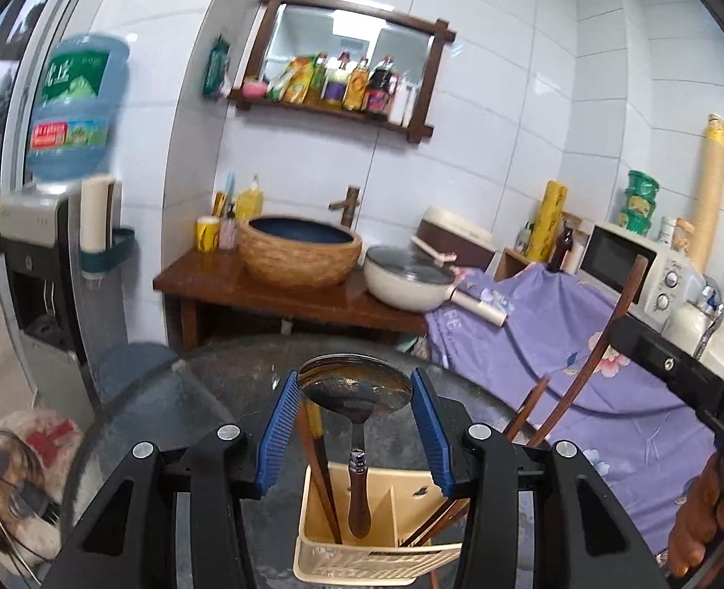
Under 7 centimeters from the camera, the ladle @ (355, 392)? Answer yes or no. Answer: No.
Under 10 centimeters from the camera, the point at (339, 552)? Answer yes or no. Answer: No.
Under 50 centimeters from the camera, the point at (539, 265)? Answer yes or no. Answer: No.
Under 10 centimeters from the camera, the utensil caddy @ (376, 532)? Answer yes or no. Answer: No.
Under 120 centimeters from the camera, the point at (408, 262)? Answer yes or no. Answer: Yes.
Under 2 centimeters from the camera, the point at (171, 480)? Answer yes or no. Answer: No.
